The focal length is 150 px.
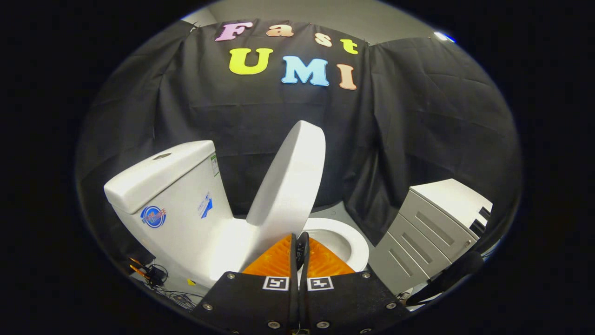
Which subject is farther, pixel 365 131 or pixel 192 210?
pixel 365 131

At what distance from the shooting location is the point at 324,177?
1.174 metres

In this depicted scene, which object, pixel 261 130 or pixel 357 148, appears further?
pixel 357 148

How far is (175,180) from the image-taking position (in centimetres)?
19.0

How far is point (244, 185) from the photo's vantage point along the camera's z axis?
1.002m

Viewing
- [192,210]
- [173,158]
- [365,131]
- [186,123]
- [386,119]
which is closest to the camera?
[173,158]

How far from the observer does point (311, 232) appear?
1.480 ft

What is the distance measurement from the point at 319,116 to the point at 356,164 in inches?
21.71

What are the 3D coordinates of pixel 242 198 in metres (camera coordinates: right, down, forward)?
(-0.423, 0.204, 1.027)

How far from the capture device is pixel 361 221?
107.2cm

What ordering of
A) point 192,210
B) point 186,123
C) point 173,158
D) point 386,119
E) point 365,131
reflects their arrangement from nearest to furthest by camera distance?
1. point 173,158
2. point 192,210
3. point 186,123
4. point 386,119
5. point 365,131

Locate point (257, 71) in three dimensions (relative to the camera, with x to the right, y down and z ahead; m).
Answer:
(-0.304, -0.808, 0.795)

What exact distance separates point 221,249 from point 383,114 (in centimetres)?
134.4

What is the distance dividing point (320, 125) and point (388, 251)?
39.01 inches

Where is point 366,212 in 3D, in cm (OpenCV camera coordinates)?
(51.4, 35.4, 110.7)

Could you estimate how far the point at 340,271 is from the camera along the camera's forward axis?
0.247 ft

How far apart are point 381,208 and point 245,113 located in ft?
4.178

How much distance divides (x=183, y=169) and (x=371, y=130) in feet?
4.170

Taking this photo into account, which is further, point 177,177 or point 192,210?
point 192,210

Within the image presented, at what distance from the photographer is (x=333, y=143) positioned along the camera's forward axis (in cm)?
112.2

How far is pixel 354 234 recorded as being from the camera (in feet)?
1.385

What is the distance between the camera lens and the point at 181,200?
0.677 ft

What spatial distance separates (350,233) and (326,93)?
1071mm
